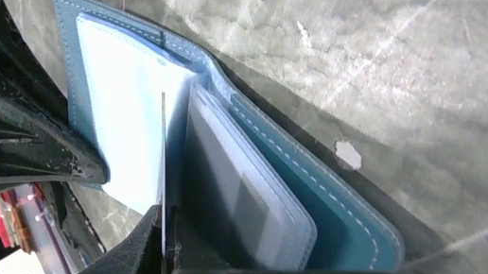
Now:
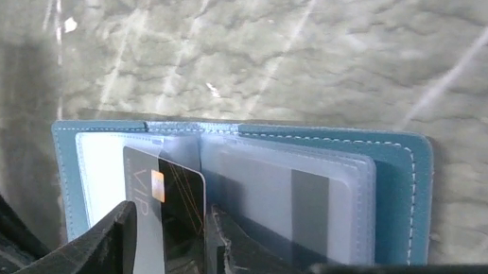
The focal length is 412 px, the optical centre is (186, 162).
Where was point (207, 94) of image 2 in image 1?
[295, 37]
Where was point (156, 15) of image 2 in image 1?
out of view
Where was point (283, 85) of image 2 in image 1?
[415, 55]
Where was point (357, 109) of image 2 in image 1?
out of view
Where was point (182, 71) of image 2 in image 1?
out of view
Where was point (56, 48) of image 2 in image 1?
out of view
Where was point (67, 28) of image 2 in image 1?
out of view
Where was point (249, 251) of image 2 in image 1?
on the gripper
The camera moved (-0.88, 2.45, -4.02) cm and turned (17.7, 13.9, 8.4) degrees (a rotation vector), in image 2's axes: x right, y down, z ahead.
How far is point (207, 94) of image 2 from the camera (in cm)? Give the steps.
Same point in image 1: (295, 37)
Lens distortion: small
Without the rotation = (295, 37) rotated by (-17.7, -13.9, -8.4) degrees = (181, 163)
Disparity in y = 163 - 94 = 69 px
Pixels from centre = 163 - 162 = 1 px
Depth = (focal length * move down - pixels from centre * move ahead) / disparity = (412 * 2.45 - 1 * (-4.02)) / 69 = (1009.4 - (-4.02)) / 69 = 1013.42 / 69 = 14.7 cm
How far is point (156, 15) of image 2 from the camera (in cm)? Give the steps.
Same point in image 1: out of view, so can't triangulate
Depth ~ 15.4 cm
